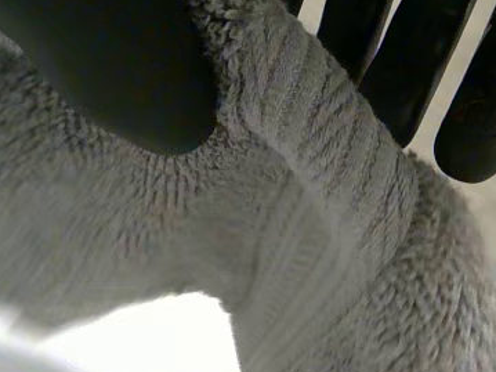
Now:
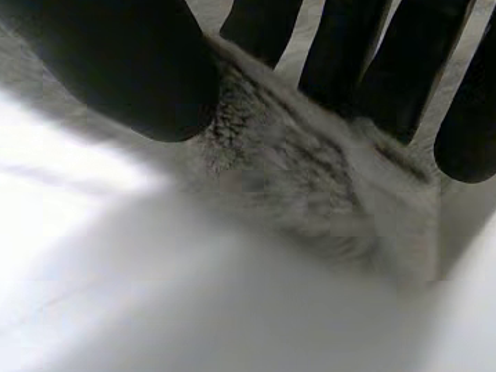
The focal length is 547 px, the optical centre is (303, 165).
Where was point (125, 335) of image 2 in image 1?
out of view
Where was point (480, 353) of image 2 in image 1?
out of view
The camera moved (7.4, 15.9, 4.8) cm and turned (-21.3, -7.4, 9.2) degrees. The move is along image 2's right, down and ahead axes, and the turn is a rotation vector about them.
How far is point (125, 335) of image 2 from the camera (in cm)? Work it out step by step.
Same point in image 1: out of view, so can't triangulate
Estimated depth ≈ 12.1 cm
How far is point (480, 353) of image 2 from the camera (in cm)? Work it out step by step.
Same point in image 1: out of view, so can't triangulate
Estimated depth ≈ 15.4 cm
